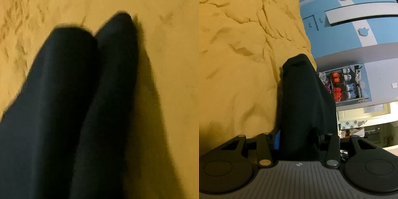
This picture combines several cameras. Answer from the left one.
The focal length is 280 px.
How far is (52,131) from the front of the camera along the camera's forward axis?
114 millimetres

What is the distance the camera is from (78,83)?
0.414ft

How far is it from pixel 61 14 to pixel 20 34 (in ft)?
1.299

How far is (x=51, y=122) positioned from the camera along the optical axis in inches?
4.56

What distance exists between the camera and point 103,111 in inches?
4.78

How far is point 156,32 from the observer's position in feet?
0.583

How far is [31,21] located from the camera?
737 millimetres

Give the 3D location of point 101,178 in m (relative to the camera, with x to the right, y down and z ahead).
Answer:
(0.001, 0.030, 0.103)

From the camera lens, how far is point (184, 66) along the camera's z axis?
0.471 ft

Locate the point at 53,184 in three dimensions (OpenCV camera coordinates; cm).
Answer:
(-1.8, 3.3, 10.5)

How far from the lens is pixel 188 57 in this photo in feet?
0.474

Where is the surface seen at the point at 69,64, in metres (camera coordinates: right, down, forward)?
(-0.014, -0.016, 0.130)

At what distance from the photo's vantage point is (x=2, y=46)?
116.3 centimetres
